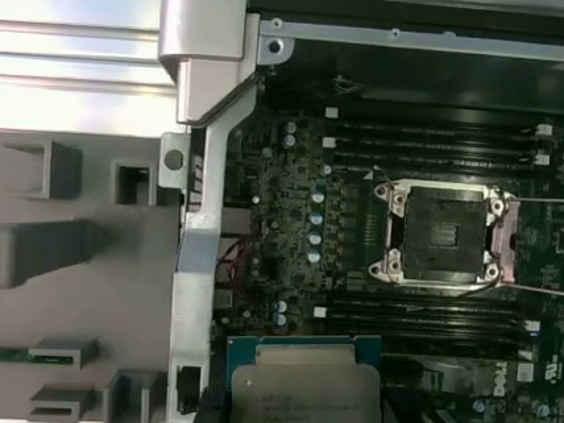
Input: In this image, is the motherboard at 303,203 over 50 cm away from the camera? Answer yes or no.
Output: no
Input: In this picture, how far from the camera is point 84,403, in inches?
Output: I'd say 14.4 in.
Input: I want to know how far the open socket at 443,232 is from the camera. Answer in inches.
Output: About 14.6 in from the camera.
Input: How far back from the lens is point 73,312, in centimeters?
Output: Roughly 37.5 cm.
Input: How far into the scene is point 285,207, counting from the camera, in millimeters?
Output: Its depth is about 370 mm.
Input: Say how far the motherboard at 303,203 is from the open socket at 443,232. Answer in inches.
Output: They're about 4.0 in apart.
